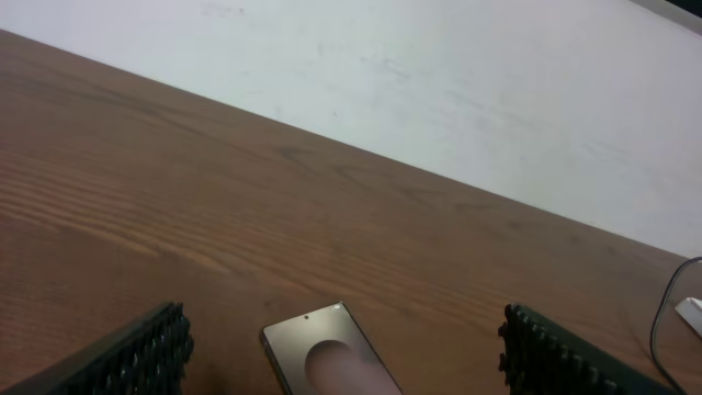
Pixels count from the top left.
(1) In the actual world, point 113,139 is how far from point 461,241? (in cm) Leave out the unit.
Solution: 44.5
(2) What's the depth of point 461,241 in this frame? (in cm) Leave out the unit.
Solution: 48.8
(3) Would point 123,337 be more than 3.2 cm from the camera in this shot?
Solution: Yep.
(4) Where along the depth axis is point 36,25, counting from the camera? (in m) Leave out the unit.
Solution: 0.515
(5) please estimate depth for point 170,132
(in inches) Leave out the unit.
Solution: 17.8
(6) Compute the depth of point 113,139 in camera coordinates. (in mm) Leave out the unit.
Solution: 398
